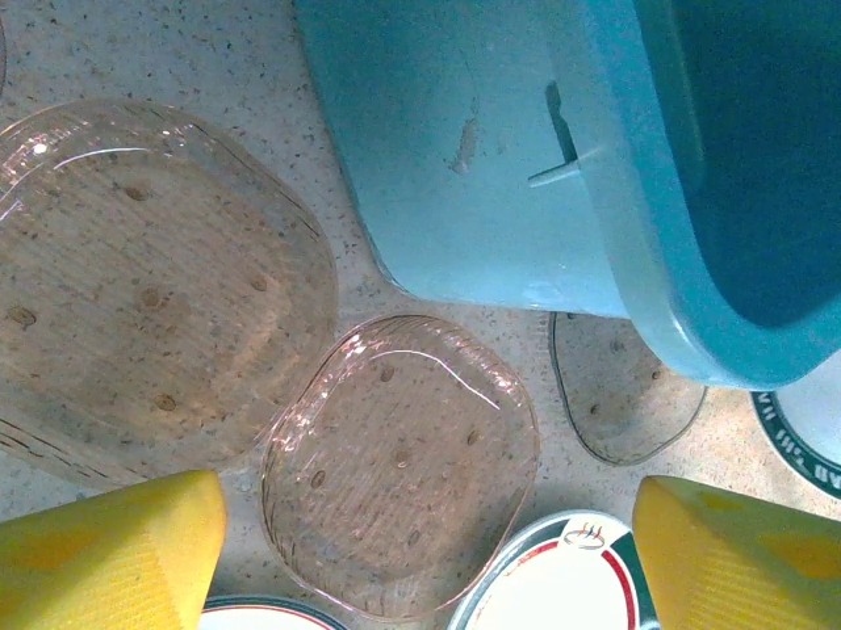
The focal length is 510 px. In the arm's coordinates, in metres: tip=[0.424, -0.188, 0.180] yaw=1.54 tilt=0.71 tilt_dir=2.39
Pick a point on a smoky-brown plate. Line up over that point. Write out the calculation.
Smoky-brown plate: at (401, 466)
Where the gripper would land: (254, 401)
Error right in the picture ≈ 0.077 m
Error up in the picture ≈ -0.040 m
Picture right, in the arm's axes = (cos(yaw), sin(yaw)) = (cos(1.54), sin(1.54)) = (0.031, 1.000)
Picture up, in the arm's axes = (-sin(yaw), cos(yaw)) = (-1.000, 0.031)
Move = error right × picture right + error up × picture up = 0.077 × (0.031, 1.000) + (-0.040) × (-1.000, 0.031) = (0.042, 0.076) m
Goal = tip + move = (0.424, -0.188) + (0.042, 0.076) = (0.466, -0.112) m
Distance to move = √(0.042² + 0.076²) = 0.087 m
Lined up before moving (within 0.02 m)? 0.087 ≥ 0.02, so no
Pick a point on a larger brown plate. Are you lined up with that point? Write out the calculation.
Larger brown plate: at (145, 288)
Where the gripper would land: (254, 401)
Error right in the picture ≈ -0.046 m
Error up in the picture ≈ 0.051 m
Picture right, in the arm's axes = (cos(yaw), sin(yaw)) = (cos(1.54), sin(1.54)) = (0.031, 1.000)
Picture up, in the arm's axes = (-sin(yaw), cos(yaw)) = (-1.000, 0.031)
Move = error right × picture right + error up × picture up = -0.046 × (0.031, 1.000) + 0.051 × (-1.000, 0.031) = (-0.052, -0.044) m
Goal = tip + move = (0.424, -0.188) + (-0.052, -0.044) = (0.372, -0.232) m
Distance to move = √((-0.052)² + (-0.044)²) = 0.068 m
Lined up (within 0.02 m)? 0.068 ≥ 0.02, so no
